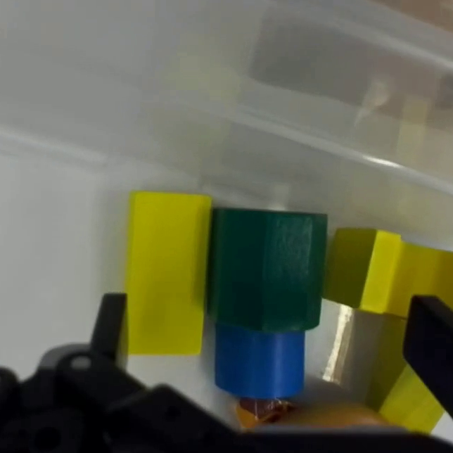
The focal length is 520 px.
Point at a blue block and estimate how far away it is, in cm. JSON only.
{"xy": [260, 361], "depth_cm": 19.2}
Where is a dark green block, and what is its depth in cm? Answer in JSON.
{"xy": [271, 270], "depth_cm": 17.5}
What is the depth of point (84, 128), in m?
0.195
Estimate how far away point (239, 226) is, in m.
0.180
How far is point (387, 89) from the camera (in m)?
0.196
